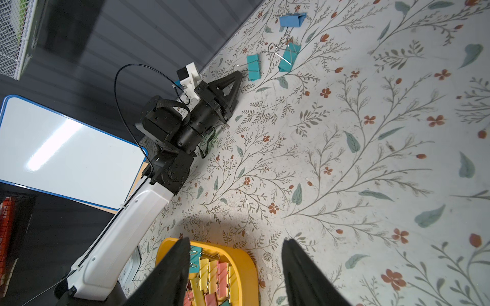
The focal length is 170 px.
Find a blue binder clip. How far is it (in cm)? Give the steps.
Position in the image: (293, 20)
Edge pixels: (279, 20), (304, 19)
Size in the image = √((304 - 279)² + (20 - 19)²) = 25 px
Actual size ≈ 5.1 cm
Distance = focal length · actual size / size in the image = 170 · 5.1 / 25 = 34.7 cm
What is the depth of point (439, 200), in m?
0.19
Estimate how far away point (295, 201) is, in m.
0.29
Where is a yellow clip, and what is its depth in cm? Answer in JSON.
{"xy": [205, 262], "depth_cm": 35.7}
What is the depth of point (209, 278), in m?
0.34
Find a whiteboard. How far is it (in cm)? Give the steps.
Position in the image: (60, 157)
Edge pixels: (47, 193), (77, 121)
Size in the image = √((77 - 47)² + (193 - 121)²) = 78 px
Actual size ≈ 20.3 cm
Distance = focal length · actual size / size in the image = 170 · 20.3 / 78 = 44.2 cm
